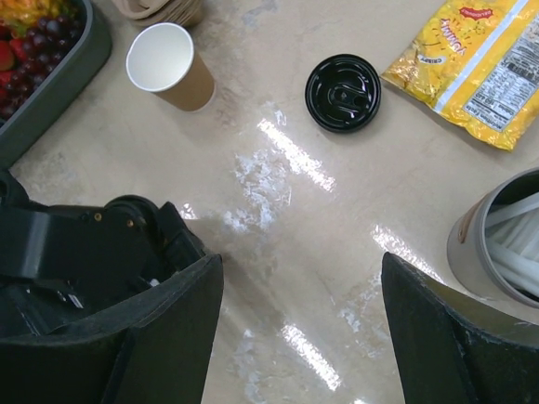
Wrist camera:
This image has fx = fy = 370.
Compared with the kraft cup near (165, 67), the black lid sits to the right in the photo.
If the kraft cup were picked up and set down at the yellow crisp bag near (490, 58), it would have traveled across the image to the right.
